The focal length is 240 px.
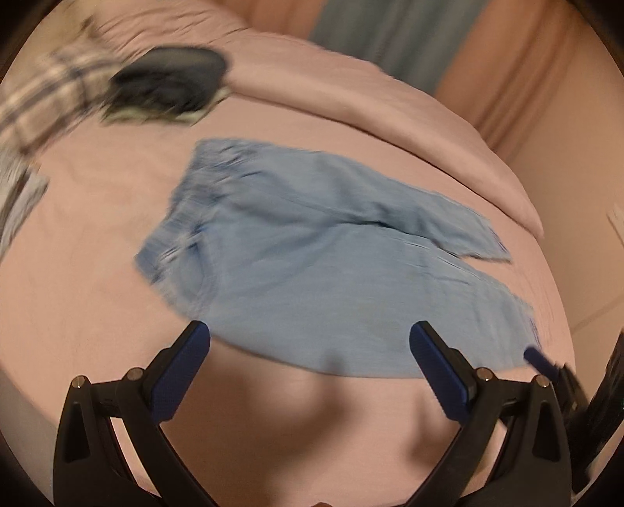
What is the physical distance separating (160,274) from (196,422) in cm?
11.5

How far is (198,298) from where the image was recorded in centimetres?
16.7

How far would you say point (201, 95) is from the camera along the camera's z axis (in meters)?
0.289

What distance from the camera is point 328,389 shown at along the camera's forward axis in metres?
0.172

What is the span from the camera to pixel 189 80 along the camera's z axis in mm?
256

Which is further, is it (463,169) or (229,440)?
(463,169)

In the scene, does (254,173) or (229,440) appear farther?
(254,173)

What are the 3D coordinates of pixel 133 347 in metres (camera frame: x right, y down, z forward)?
(-0.127, 0.065, 0.128)

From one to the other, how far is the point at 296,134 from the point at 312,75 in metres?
0.188

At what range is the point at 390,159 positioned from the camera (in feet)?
1.397

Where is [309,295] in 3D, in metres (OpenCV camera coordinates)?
(-0.002, 0.032, 0.201)

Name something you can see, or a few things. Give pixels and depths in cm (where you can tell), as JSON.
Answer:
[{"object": "pink bed sheet", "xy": [98, 332]}, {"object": "light blue pants", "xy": [312, 254], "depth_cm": 22.0}, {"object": "plaid cloth", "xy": [51, 98]}]

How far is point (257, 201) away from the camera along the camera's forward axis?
0.719ft

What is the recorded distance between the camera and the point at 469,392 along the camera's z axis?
2.27 inches

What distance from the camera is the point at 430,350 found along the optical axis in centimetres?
8.7

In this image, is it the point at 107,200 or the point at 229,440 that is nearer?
the point at 229,440

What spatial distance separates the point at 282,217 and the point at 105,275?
0.169 metres

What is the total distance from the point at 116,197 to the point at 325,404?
0.867ft
